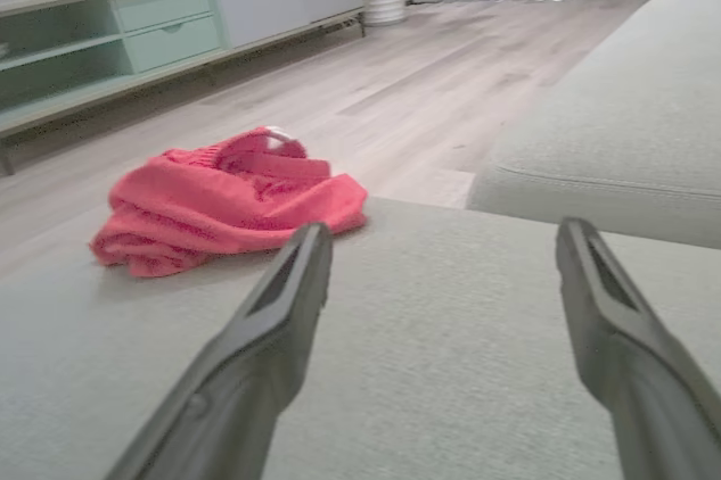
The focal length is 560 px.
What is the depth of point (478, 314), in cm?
30.0
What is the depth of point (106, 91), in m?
2.005
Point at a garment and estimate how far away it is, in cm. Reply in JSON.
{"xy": [224, 197], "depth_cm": 38.2}
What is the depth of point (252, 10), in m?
2.508
